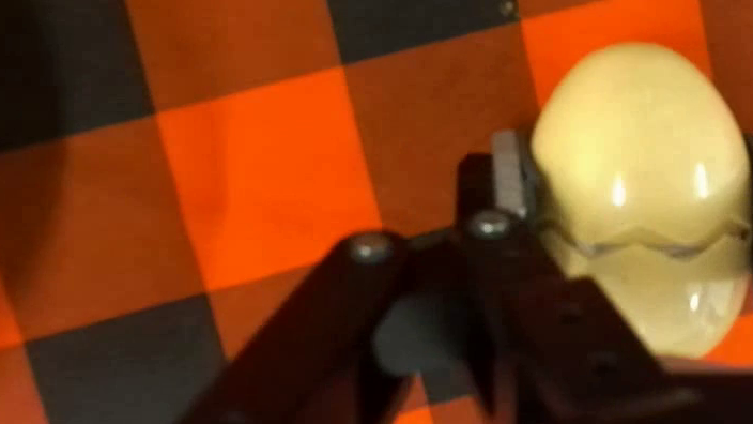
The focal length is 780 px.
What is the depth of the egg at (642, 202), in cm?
15.2
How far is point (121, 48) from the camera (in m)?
0.17
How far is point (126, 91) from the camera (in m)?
0.17
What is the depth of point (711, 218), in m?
0.15
